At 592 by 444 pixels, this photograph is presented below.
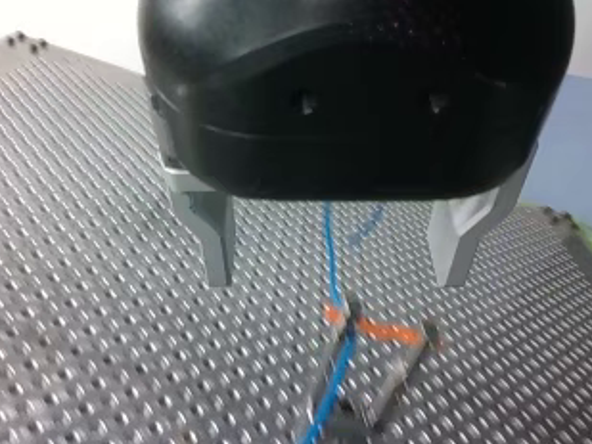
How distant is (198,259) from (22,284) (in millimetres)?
139

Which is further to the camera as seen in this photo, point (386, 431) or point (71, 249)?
point (71, 249)

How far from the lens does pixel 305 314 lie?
0.467m

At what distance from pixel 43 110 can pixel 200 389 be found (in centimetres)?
40.7

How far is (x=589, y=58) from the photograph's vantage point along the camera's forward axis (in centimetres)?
132.3

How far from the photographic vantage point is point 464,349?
496mm

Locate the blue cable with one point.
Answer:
(341, 360)

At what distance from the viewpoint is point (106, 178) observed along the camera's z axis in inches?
21.61

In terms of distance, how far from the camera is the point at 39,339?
359 millimetres

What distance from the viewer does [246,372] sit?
1.284 feet

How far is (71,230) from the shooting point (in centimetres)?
46.3

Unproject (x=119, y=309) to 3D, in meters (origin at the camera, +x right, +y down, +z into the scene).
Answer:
(-0.125, 0.062, 0.410)

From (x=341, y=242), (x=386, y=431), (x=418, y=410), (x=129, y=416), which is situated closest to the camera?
(x=129, y=416)

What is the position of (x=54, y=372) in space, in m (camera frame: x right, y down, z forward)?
(-0.143, 0.089, 0.342)

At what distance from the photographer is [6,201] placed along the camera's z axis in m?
0.469

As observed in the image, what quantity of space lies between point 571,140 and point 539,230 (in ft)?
1.511

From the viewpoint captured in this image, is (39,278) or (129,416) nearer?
(129,416)

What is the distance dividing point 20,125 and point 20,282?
0.248 m
